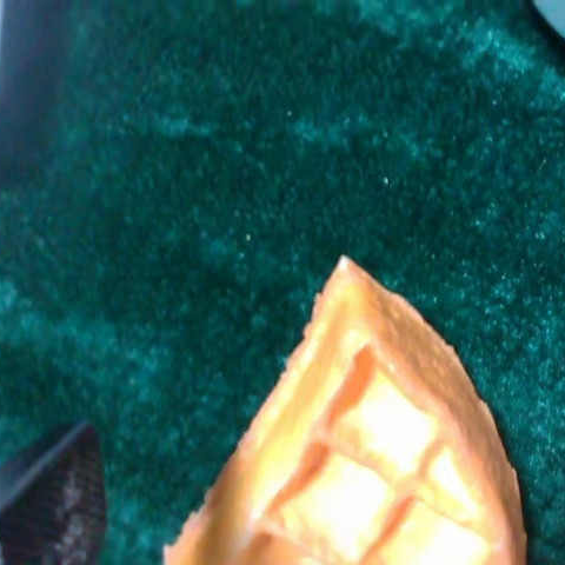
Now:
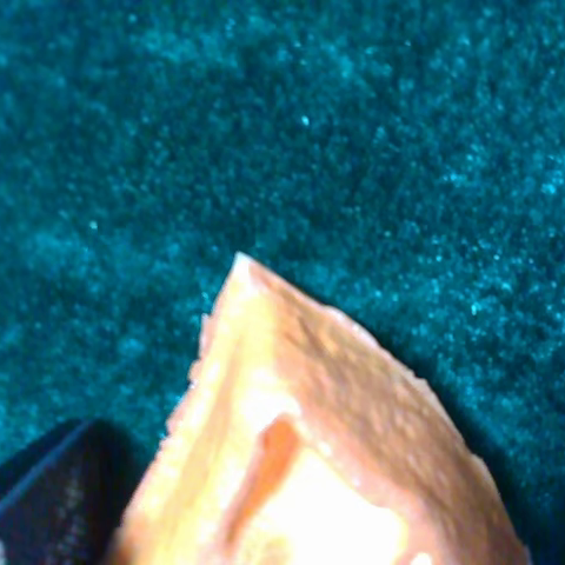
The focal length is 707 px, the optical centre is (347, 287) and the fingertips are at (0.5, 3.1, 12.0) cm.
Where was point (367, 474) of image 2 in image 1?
[415, 386]
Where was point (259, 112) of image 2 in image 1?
[357, 174]
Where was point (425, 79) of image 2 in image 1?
[463, 160]
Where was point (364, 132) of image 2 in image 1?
[422, 190]
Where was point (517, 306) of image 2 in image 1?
[516, 312]
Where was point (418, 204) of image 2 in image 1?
[454, 238]
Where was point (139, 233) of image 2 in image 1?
[274, 245]
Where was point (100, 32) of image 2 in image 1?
[268, 120]
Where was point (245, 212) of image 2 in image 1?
[342, 236]
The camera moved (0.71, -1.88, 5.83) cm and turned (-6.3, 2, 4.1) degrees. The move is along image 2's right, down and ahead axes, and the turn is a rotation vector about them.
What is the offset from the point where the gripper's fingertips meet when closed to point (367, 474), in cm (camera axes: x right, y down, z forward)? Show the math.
Same point in image 1: (415, 386)
Lens distortion: small
Corrected for the turn = (415, 386) rotated by (6.3, -2, -4.1) degrees = (394, 303)
Disparity in y = 303 - 474 = -171 px
Pixels from centre = 303 - 287 = 16 px
Depth = (focal length * move down - pixels from centre * move ahead) / disparity = (707 * (-1.88) - 16 * 5.83) / (-171) = (-1329.16 - 93.28) / (-171) = -1422.44 / (-171) = 8.3 cm
Right of the camera = (x - centre x) * depth / focal length = (367 - 347) * 8.3 / 707 = 0.2 cm
Down from the camera = (y - centre y) * depth / focal length = (474 - 287) * 8.3 / 707 = 2.2 cm
From the fingertips = (right, down, depth) - fingertips = (0.2, 2.2, 8.3) - (0.5, 3.1, 12.0) = (-0.3, -0.9, -3.7) cm
Between the fingers? no
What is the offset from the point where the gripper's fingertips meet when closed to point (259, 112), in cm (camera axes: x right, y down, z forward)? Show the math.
Same point in image 1: (357, 174)
Lens distortion: small
Corrected for the turn = (357, 174) rotated by (6.3, -2, -4.1) degrees = (321, 93)
Disparity in x = 321 - 259 = 62 px
Pixels from centre = 321 - 347 = -26 px
Depth = (focal length * move right - pixels from centre * move ahead) / disparity = (707 * 0.71 - (-26) * 5.83) / 62 = (501.97 - (-151.58)) / 62 = 653.55 / 62 = 10.5 cm
Right of the camera = (x - centre x) * depth / focal length = (259 - 347) * 10.5 / 707 = -1.3 cm
Down from the camera = (y - centre y) * depth / focal length = (112 - 287) * 10.5 / 707 = -2.6 cm
From the fingertips = (right, down, depth) - fingertips = (-1.3, -2.6, 10.5) - (0.5, 3.1, 12.0) = (-1.8, -5.7, -1.5) cm
Between the fingers? no
